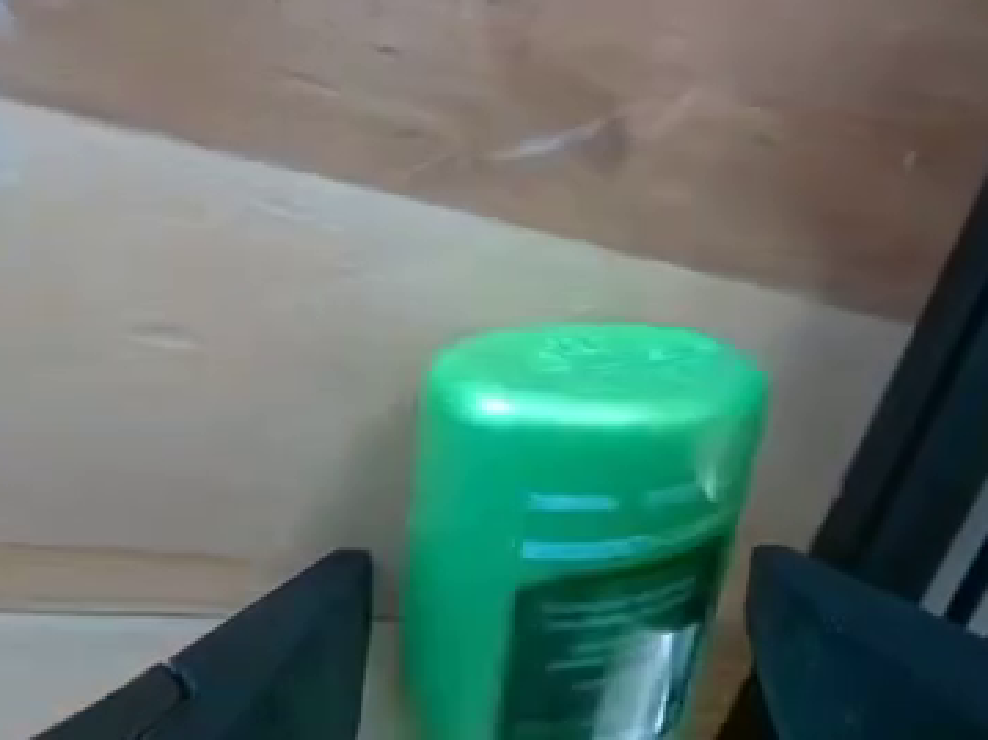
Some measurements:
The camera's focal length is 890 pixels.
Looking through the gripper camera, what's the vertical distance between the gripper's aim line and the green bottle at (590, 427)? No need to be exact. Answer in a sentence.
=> To line the gripper up with the green bottle in its own frame, it must move 25 millimeters up.
